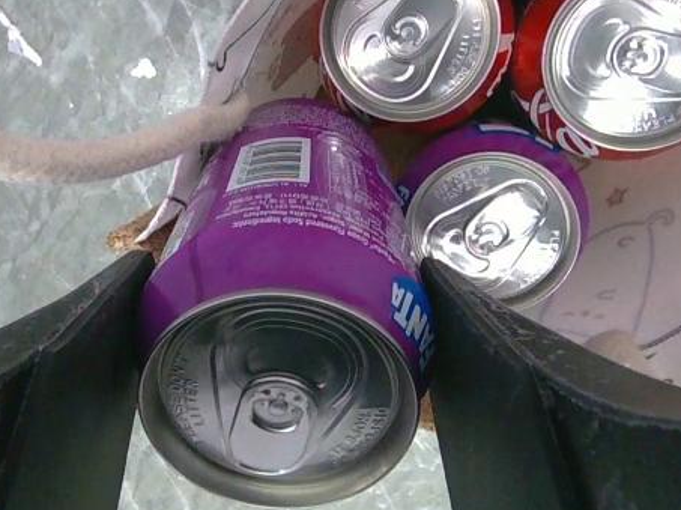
I'd like to know the width of the purple can at pixel [286, 328].
1. 17 cm 2. 6 cm 3. 28 cm 4. 10 cm
2
Longest visible extent of the purple can at pixel [286, 328]?
1. 1 cm 2. 6 cm 3. 3 cm 4. 11 cm
4
how far between the beverage at pixel [496, 202] and the purple can at pixel [286, 328]
1. 10 cm 2. 7 cm
1
Which is at less depth: the beverage at pixel [496, 202] or the purple can at pixel [286, 328]?
1. the purple can 2. the beverage
1
